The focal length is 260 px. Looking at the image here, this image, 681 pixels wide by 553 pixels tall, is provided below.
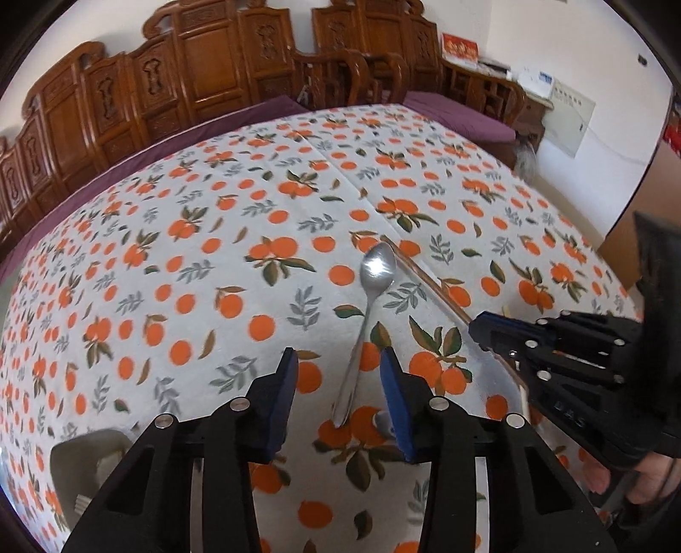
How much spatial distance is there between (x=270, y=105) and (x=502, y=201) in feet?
3.02

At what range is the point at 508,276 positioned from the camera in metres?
0.22

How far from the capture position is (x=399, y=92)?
55.1 cm

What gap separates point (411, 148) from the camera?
35.5 centimetres

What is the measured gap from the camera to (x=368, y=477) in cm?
12.9

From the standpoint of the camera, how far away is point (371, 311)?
19.5 centimetres

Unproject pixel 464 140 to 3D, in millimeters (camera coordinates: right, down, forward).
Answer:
(239, -285, 401)

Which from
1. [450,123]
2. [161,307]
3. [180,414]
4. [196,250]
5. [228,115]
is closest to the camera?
[180,414]

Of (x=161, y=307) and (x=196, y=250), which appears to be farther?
(x=196, y=250)

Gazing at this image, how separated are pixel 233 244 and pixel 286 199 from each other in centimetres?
8.1

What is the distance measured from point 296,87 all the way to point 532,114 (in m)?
1.25

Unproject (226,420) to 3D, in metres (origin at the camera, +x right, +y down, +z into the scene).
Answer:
(-0.036, 0.042, 0.070)

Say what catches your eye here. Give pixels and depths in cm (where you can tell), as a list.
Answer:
- steel spoon (377, 272): 19.4 cm
- metal tray (72, 460)

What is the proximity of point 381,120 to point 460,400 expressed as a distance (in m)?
0.49

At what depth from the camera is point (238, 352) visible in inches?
6.86

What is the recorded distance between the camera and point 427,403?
8.1 centimetres

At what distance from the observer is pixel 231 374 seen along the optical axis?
165 millimetres

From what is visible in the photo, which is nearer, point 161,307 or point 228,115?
point 161,307
